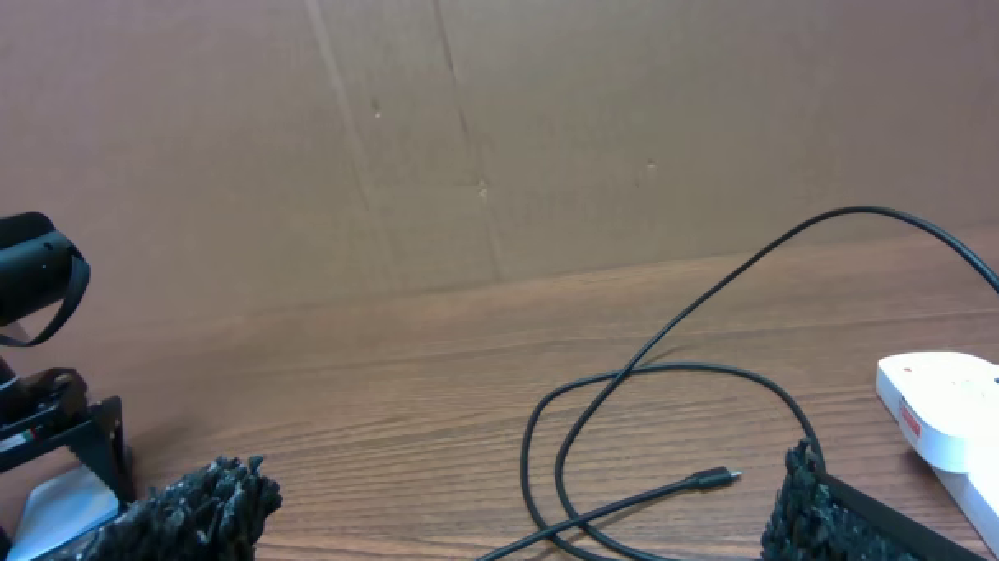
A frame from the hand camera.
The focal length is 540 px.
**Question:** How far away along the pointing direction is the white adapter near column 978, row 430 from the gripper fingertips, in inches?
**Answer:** 5.1 in

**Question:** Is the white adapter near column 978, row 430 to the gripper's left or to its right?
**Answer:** right

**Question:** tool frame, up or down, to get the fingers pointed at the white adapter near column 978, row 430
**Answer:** down

